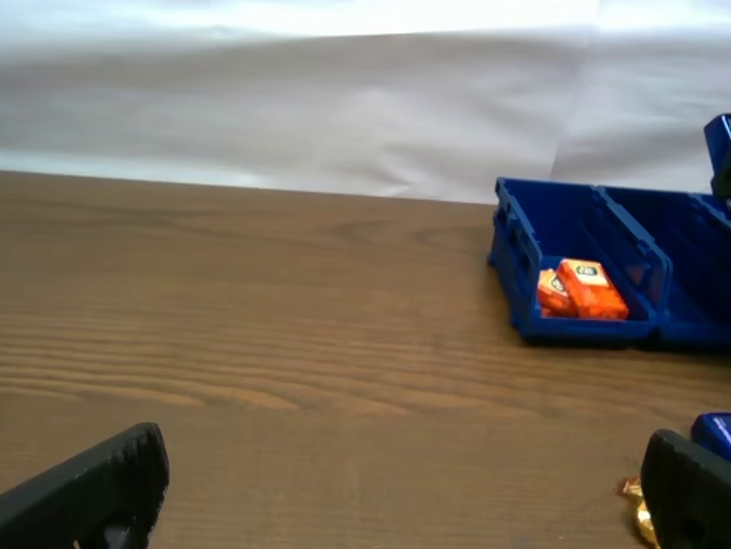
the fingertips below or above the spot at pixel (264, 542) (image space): above
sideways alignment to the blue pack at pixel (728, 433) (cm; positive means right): +18.9
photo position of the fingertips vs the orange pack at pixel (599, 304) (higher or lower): lower
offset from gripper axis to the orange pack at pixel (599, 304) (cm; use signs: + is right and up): [+14.0, -11.4]
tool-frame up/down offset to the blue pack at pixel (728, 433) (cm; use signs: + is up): -14.0
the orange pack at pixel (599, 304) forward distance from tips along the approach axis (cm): 26.7
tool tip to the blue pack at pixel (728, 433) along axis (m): 0.160
